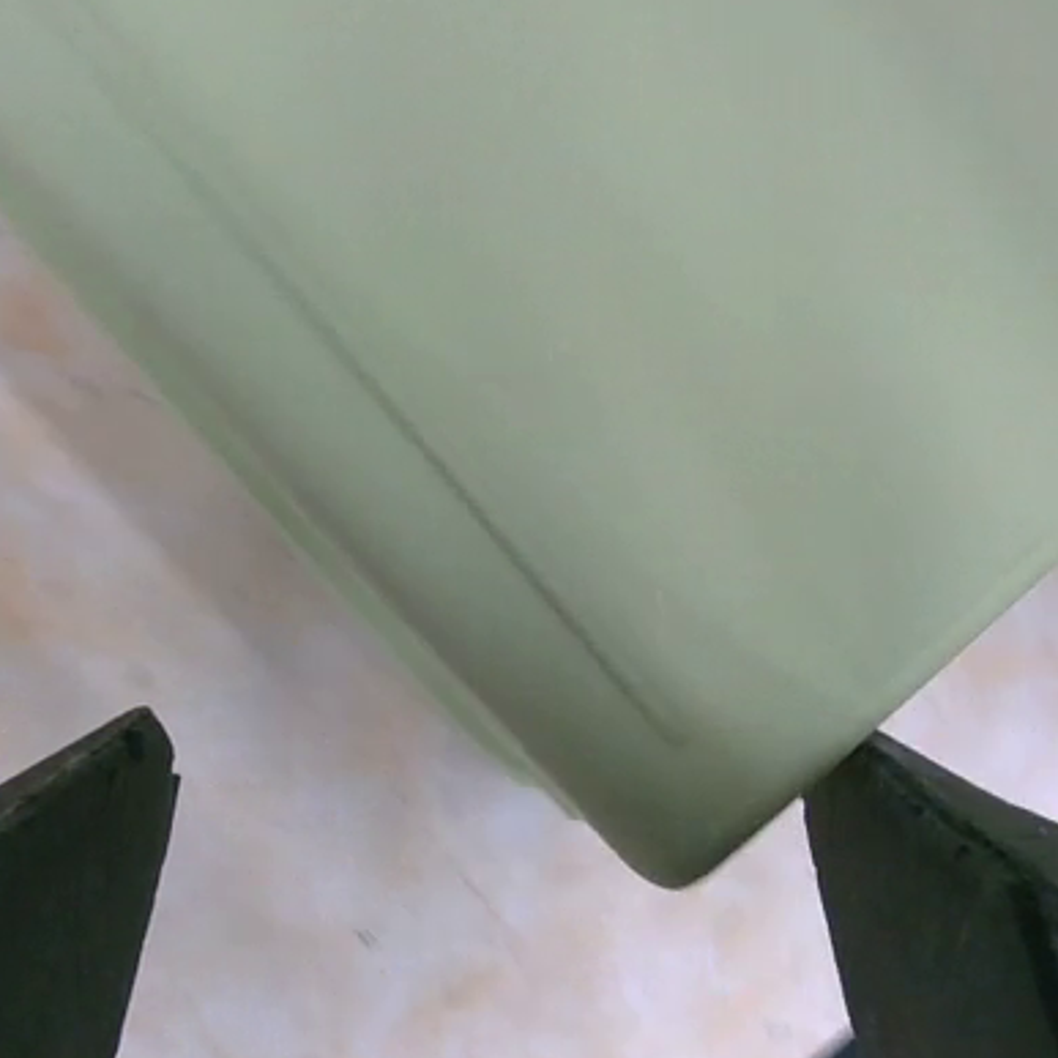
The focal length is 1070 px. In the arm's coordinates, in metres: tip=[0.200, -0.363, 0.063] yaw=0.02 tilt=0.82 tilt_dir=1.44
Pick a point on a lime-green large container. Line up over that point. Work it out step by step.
Lime-green large container: pixel (682, 321)
Going straight down, the gripper lands at: (488, 740)
Error right in the picture: about 0.015 m
Error up in the picture: about 0.051 m
Picture right, in the arm's axes = (cos(yaw), sin(yaw)) = (cos(0.02), sin(0.02)) = (1.000, 0.020)
Picture up, in the arm's axes = (-sin(yaw), cos(yaw)) = (-0.020, 1.000)
Move = error right * picture right + error up * picture up = 0.015 * (1.000, 0.020) + 0.051 * (-0.020, 1.000) = (0.014, 0.051) m
Goal = tip + move = (0.200, -0.363) + (0.014, 0.051) = (0.214, -0.312) m
Length of the move = sqrt(0.014^2 + 0.051^2) = 0.053 m
Lined up to begin with (within 0.02 m)? 0.053 >= 0.02, so no
